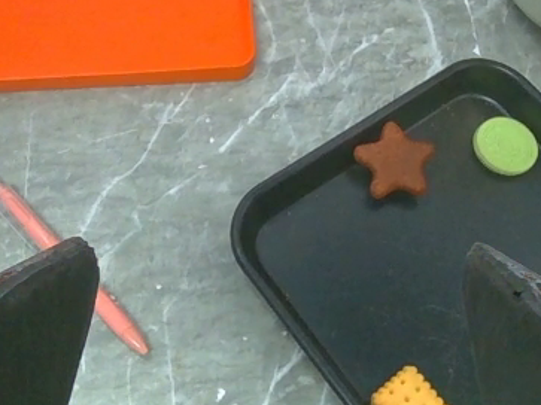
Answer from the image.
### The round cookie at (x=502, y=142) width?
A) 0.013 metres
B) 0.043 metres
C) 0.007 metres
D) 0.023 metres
B) 0.043 metres

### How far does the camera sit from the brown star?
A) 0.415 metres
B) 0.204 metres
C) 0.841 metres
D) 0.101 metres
A) 0.415 metres

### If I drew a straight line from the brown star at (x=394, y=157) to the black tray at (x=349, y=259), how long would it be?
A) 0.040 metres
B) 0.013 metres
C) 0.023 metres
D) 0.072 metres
D) 0.072 metres

